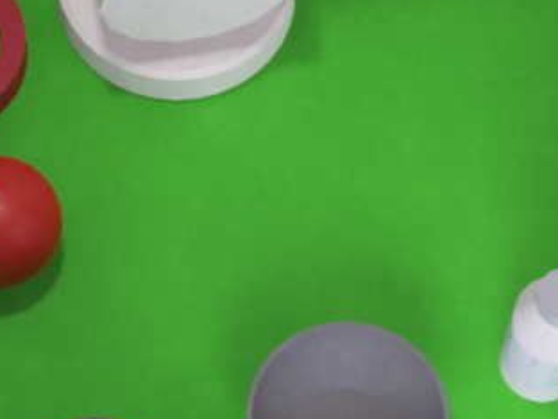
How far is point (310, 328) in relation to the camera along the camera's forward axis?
154.6 centimetres

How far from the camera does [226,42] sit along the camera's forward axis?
5.313 ft

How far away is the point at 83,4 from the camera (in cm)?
162.5

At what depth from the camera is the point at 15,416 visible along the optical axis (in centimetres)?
155.9

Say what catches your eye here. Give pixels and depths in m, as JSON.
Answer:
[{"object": "bowl", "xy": [347, 418], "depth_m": 1.563}]
